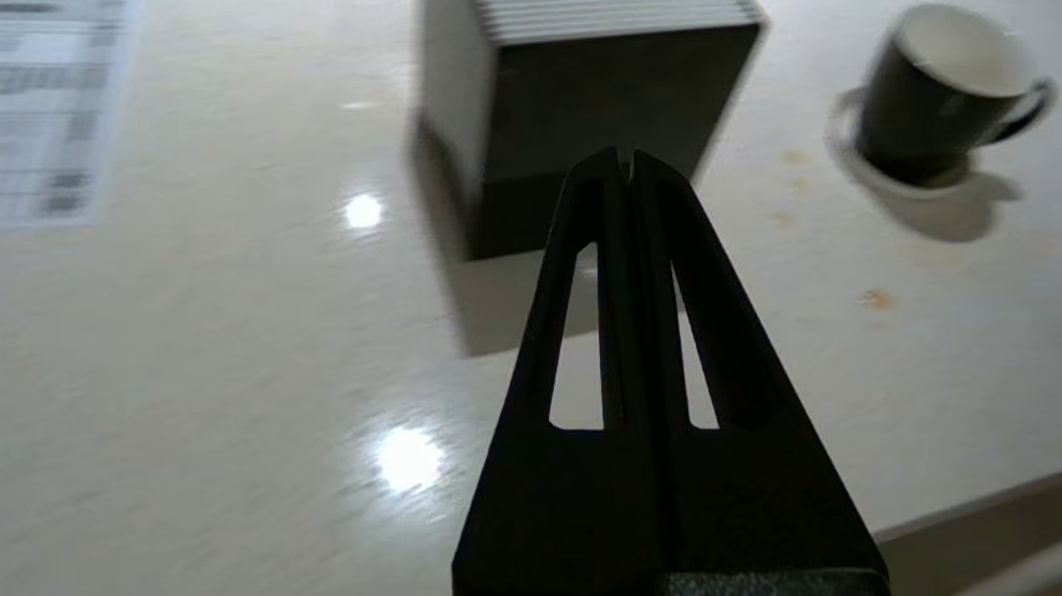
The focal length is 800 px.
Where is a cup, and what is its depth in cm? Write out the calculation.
Pixel: (955, 75)
Edge pixels: (860, 155), (1012, 34)
Span in the image = √((1012 − 860)² + (155 − 34)²) = 194 px
Real span ≈ 12.1 cm
Depth = focal length × real span / span in the image = 800 × 12.1 / 194 = 49.9 cm
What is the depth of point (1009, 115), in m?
0.550
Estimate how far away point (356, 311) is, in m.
0.426
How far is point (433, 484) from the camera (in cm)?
37.3
